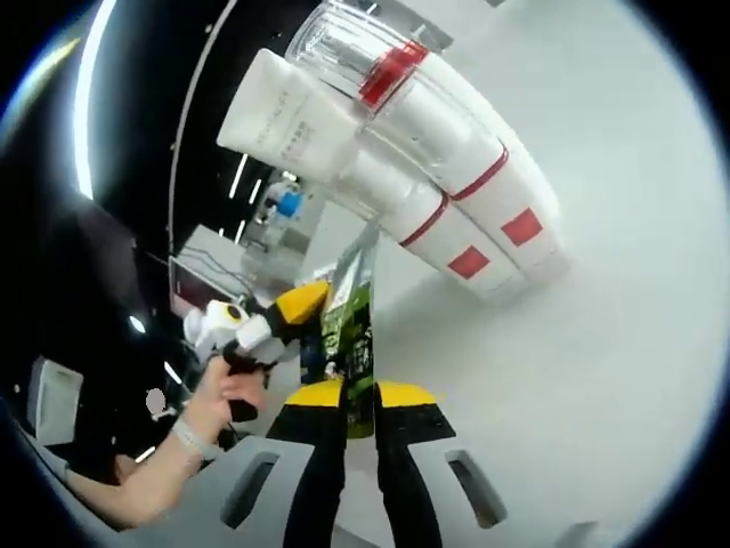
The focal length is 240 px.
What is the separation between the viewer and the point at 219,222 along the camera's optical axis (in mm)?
4437

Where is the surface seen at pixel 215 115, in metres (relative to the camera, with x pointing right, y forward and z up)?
(-2.159, 2.517, 2.362)

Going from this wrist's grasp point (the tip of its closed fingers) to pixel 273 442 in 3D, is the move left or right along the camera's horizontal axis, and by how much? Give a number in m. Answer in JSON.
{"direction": "left", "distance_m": 0.039}

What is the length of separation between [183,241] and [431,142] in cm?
529.1

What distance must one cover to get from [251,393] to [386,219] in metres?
0.231

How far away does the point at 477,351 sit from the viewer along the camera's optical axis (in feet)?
0.429

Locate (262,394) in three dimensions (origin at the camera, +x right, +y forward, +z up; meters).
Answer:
(-0.108, 0.229, -0.132)

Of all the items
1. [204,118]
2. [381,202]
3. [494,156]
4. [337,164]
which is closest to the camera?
[494,156]

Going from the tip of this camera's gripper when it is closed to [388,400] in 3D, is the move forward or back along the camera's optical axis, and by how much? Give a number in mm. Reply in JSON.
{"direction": "back", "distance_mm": 39}

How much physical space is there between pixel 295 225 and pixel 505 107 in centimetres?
301.0

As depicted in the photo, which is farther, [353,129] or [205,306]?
[205,306]

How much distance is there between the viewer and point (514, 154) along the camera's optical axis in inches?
2.50

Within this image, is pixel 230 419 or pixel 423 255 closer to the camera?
pixel 423 255

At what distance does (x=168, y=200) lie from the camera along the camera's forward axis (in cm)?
273.7

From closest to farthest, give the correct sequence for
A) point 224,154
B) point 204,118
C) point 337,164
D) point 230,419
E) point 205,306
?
point 337,164
point 230,419
point 205,306
point 204,118
point 224,154

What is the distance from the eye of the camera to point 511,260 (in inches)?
3.75

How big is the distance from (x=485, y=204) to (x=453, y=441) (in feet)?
0.265

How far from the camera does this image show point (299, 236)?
3.306 m

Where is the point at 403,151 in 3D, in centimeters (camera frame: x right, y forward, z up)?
(1.4, 7.1, 4.0)

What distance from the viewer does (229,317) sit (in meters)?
0.249

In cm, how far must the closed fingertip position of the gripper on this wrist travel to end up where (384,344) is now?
8.9

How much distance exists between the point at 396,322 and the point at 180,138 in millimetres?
3512

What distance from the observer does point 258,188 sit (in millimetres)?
4641

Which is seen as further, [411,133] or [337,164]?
[337,164]

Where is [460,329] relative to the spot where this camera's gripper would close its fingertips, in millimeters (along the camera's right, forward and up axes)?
(56, 23, 19)

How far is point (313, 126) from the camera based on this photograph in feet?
0.324

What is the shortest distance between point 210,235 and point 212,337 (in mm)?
5052
